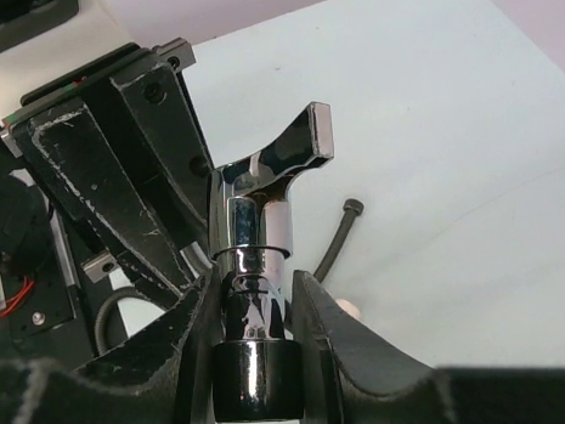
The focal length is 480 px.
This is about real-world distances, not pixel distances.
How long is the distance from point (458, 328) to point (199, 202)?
43.6 cm

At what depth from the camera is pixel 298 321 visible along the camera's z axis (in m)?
0.127

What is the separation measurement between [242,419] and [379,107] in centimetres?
62.0

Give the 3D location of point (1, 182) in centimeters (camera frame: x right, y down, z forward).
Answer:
(-28.1, -2.9, 46.2)

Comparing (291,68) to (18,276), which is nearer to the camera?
(18,276)

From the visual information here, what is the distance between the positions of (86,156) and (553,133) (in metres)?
0.663

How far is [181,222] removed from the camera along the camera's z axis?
0.612 feet

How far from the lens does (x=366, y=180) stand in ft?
2.048

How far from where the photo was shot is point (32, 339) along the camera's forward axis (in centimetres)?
51.8

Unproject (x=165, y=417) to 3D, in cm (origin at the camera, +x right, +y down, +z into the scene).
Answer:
(-1.6, 2.7, 6.2)

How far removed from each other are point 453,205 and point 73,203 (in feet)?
1.705

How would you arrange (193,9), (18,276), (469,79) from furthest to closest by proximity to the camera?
(193,9), (469,79), (18,276)

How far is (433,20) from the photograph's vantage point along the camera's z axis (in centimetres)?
76.5

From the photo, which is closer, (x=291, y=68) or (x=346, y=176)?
(x=346, y=176)

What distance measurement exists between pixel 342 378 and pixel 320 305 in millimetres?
41

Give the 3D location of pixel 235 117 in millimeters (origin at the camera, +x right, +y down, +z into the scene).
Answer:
(-68, -134, 675)

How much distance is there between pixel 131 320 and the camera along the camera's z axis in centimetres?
53.5

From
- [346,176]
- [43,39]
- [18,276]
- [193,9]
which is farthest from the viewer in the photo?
[193,9]

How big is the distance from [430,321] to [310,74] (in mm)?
392

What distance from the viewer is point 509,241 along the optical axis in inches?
22.86

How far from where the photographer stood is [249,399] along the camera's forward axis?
4.46 inches

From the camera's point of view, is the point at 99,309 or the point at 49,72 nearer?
the point at 49,72

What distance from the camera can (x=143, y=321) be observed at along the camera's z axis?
53.4 cm
